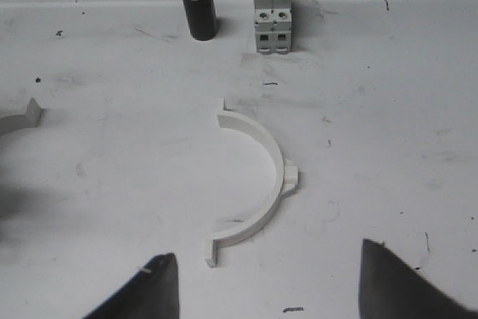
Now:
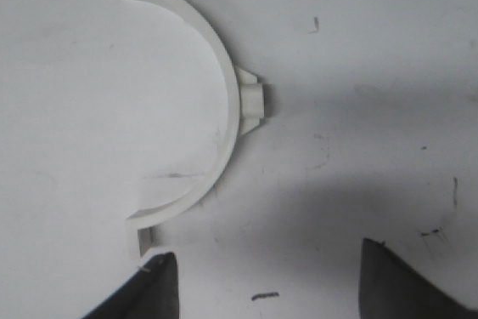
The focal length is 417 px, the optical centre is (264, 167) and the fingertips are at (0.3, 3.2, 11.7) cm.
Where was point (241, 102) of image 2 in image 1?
[284, 174]
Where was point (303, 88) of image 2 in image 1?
[322, 174]
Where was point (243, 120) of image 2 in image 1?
[284, 183]
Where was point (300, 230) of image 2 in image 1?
[320, 262]
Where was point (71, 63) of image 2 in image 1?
[186, 156]
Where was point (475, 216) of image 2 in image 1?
[444, 259]
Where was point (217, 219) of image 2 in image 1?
[262, 250]
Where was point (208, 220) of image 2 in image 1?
[256, 251]
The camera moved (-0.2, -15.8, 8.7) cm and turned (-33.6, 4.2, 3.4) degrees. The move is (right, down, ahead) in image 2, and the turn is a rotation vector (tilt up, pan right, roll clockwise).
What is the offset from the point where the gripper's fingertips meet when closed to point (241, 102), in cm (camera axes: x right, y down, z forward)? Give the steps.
Match in image 1: (284, 174)
Lens distortion: small
Without the rotation = (284, 174) rotated by (33.6, -4.2, -3.4) degrees = (245, -100)
Parallax in y = -100 - 102 = -202 px
Pixels from centre = -100 - 167 = -267 px
Depth = (focal length * move down - pixels from centre * move ahead) / parallax = (417 * (-15.8) - (-267) * 8.7) / (-202) = (-6588.6 - (-2322.9)) / (-202) = -4265.7 / (-202) = 21.1 cm
Right of the camera = (x - centre x) * depth / focal length = (241 - 264) * 21.1 / 417 = -1.2 cm
Down from the camera = (y - centre y) * depth / focal length = (102 - 167) * 21.1 / 417 = -3.3 cm
From the fingertips = (right, down, depth) - fingertips = (-1.2, -3.3, 21.1) - (0.3, 3.2, 11.7) = (-1.5, -6.5, 9.4) cm
Between the fingers? no
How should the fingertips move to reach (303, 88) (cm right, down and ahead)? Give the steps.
Match in image 1: (322, 174)
Lens distortion: small
Without the rotation = (322, 174) rotated by (33.6, -4.2, -3.4) degrees = (290, -102)
Parallax in y = -102 - 88 = -190 px
Pixels from centre = -102 - 167 = -269 px
Depth = (focal length * move down - pixels from centre * move ahead) / parallax = (417 * (-15.8) - (-269) * 8.7) / (-190) = (-6588.6 - (-2340.3)) / (-190) = -4248.3 / (-190) = 22.4 cm
Right of the camera = (x - centre x) * depth / focal length = (303 - 264) * 22.4 / 417 = 2.1 cm
Down from the camera = (y - centre y) * depth / focal length = (88 - 167) * 22.4 / 417 = -4.2 cm
From the fingertips = (right, down, depth) - fingertips = (2.1, -4.2, 22.4) - (0.3, 3.2, 11.7) = (1.8, -7.4, 10.7) cm
Between the fingers? no
